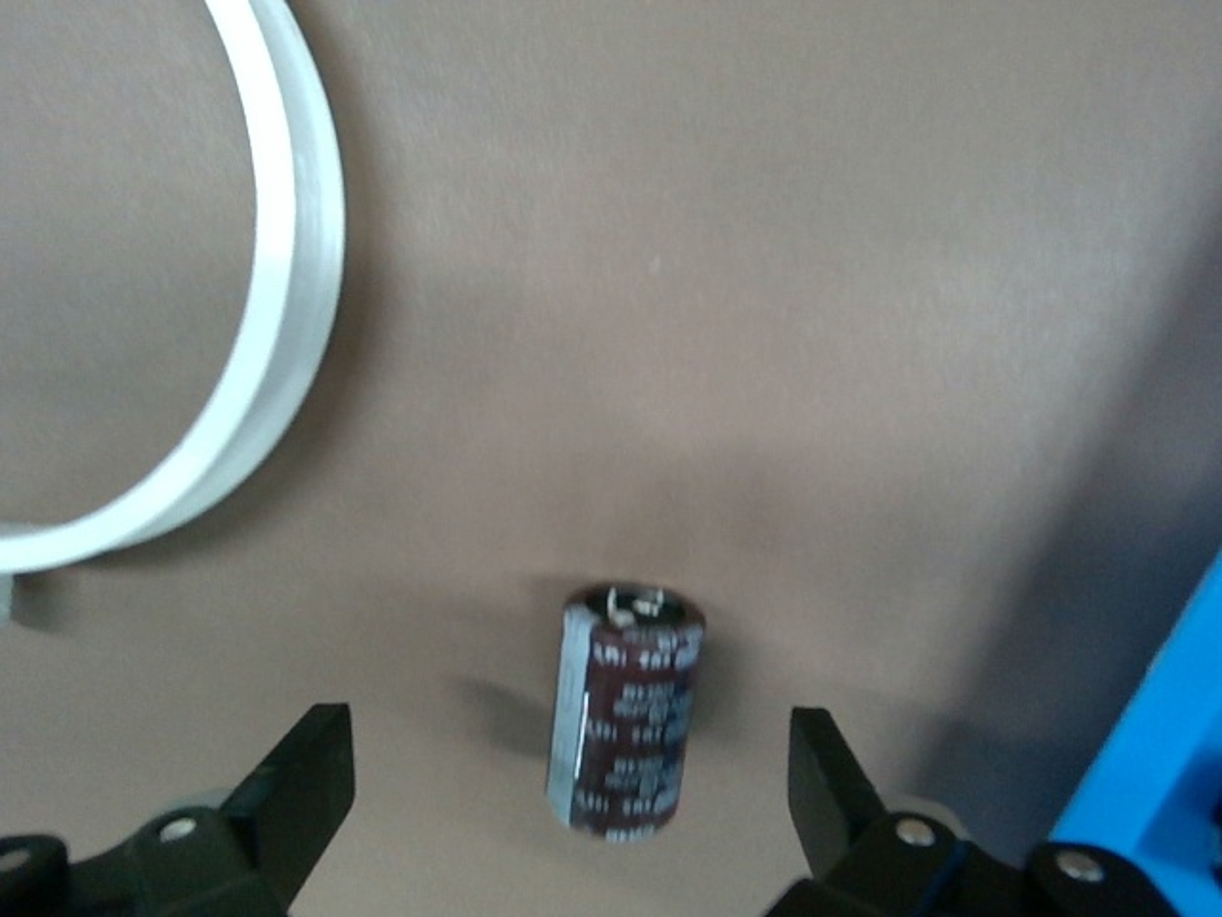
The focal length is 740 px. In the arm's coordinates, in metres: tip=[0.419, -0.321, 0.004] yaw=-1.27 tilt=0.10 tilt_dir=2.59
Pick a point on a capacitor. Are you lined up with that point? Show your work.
Capacitor: at (629, 711)
Going straight down, the gripper lands at: (570, 746)
Offset right in the picture: about 0.015 m
Offset up in the picture: about 0.016 m
Picture right, in the arm's axes = (cos(yaw), sin(yaw)) = (cos(-1.27), sin(-1.27)) = (0.296, -0.955)
Picture up, in the arm's axes = (-sin(yaw), cos(yaw)) = (0.955, 0.296)
Move = offset right * picture right + offset up * picture up = 0.015 * (0.296, -0.955) + 0.016 * (0.955, 0.296) = (0.020, -0.010) m
New position = tip + move = (0.419, -0.321) + (0.020, -0.010) = (0.439, -0.331) m
Length of the move = sqrt(0.020^2 + (-0.010)^2) = 0.022 m
Lined up (within 0.02 m)? 0.022 >= 0.02, so no
